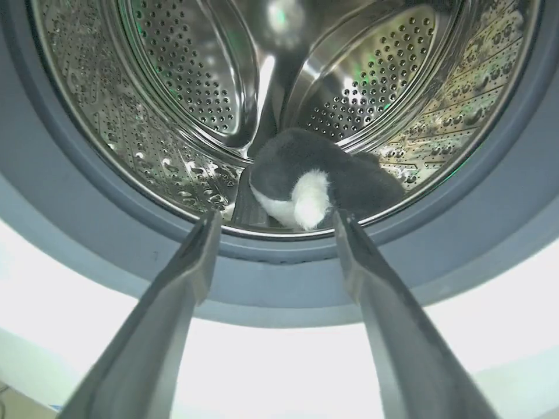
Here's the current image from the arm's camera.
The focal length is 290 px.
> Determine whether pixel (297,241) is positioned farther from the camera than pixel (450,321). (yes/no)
Yes
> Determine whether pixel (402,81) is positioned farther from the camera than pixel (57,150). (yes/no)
Yes
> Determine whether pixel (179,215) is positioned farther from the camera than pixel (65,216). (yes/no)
Yes
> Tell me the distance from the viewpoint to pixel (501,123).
16.5 centimetres
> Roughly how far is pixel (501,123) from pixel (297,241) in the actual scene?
18.0 centimetres
